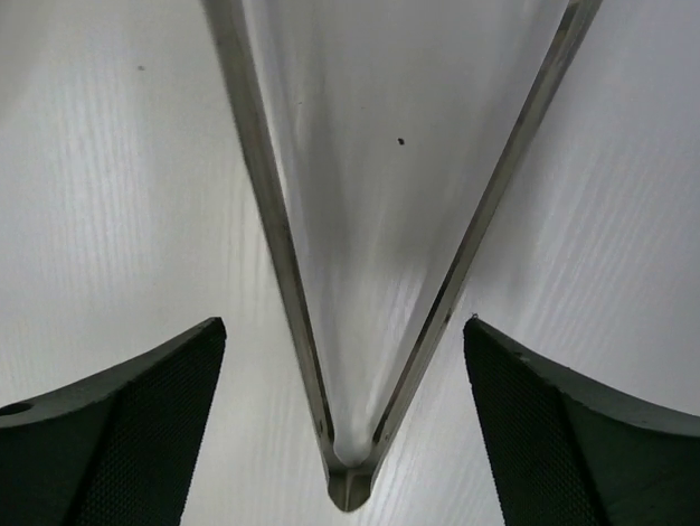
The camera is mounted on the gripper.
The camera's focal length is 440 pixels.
1. How far is the table at x=94, y=162 located from the spot at pixel x=561, y=227? Reply in plain English.
A string stretched from the table at x=94, y=162 to the spot at pixel x=561, y=227 would measure 17 cm.
2. How far is the spot at pixel x=483, y=373 located from the spot at pixel x=699, y=141? Reply in plain English.
A string stretched from the spot at pixel x=483, y=373 to the spot at pixel x=699, y=141 would measure 10 cm.
3. How far is the spot at pixel x=317, y=338 located from the spot at pixel x=580, y=407? Reply in plain English.
A string stretched from the spot at pixel x=317, y=338 to the spot at pixel x=580, y=407 would measure 12 cm.
4. How far is the spot at pixel x=139, y=416 located from the spot at pixel x=525, y=439? Reply in plain English.
A string stretched from the spot at pixel x=139, y=416 to the spot at pixel x=525, y=439 would measure 8 cm.
5. Of the spot at pixel x=580, y=407 and the table at x=94, y=162, which is a longer way from the camera? Reply in plain English.
When the spot at pixel x=580, y=407 and the table at x=94, y=162 are compared by camera distance, the farther is the table at x=94, y=162.
6. How much greater is the camera distance to the spot at pixel x=317, y=338 than to the spot at pixel x=561, y=227? Reply in plain English.
The distance from the camera to the spot at pixel x=317, y=338 minus the distance to the spot at pixel x=561, y=227 comes out to 3 cm.
